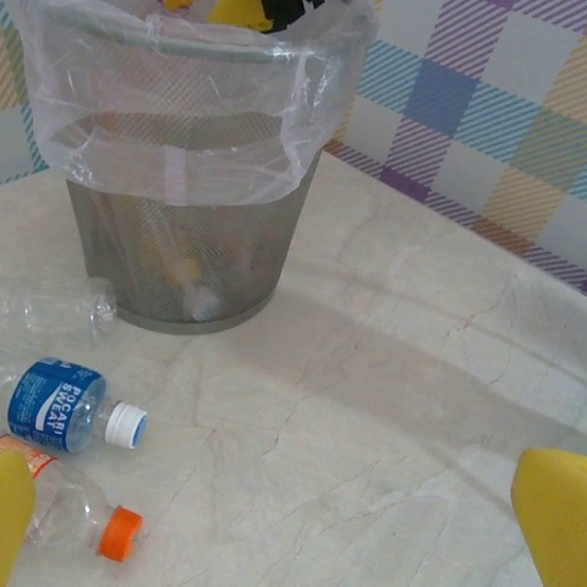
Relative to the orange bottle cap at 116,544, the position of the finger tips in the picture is higher.
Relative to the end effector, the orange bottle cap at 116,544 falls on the left.
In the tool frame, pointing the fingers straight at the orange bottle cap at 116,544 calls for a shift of 96 mm to the left and 202 mm down.
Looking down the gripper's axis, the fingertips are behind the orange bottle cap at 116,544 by 134 mm.
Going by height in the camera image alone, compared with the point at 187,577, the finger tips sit higher.
